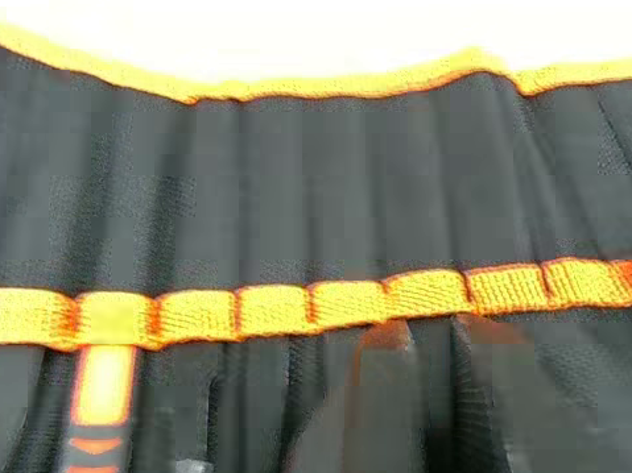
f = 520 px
### Give me the longest visible dimension of the orange inner strip at pixel column 106, row 366. Reply in plain English.
The longest measurement of the orange inner strip at pixel column 106, row 366 is around 14 millimetres.

### Depth estimate for the orange inner strip at pixel column 106, row 366, please. Reply in plain English.
In camera coordinates, the orange inner strip at pixel column 106, row 366 has a depth of 93 millimetres.

